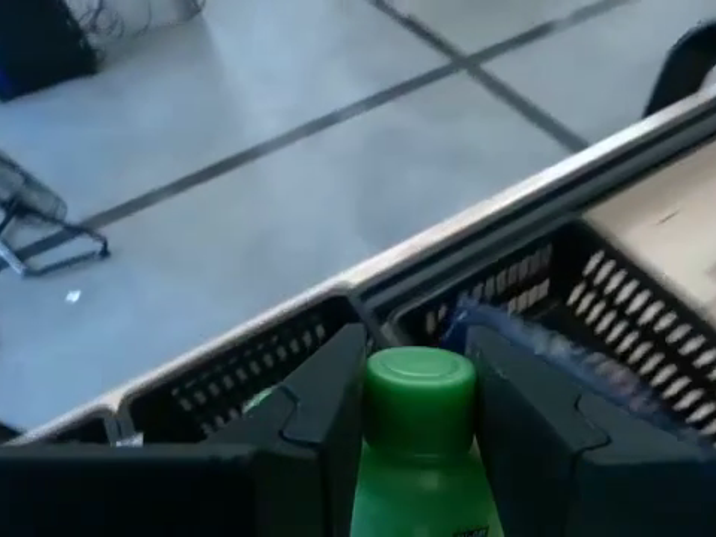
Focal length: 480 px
The green bottle located at <415, 434> is how far from the camera?
=> approx. 8cm
Camera distance of pixel <498, 240>?
=> approx. 27cm
distance camera pixel <598, 255>
=> approx. 22cm
Between pixel <352, 337> and pixel <428, 240>, how much farther out is the latter?
=> approx. 18cm
How far away does pixel <409, 360> sit from the point where this was shot?
=> approx. 9cm
Tell me which of pixel <591, 151> and pixel <118, 424> sits nearer to the lens.
=> pixel <118, 424>
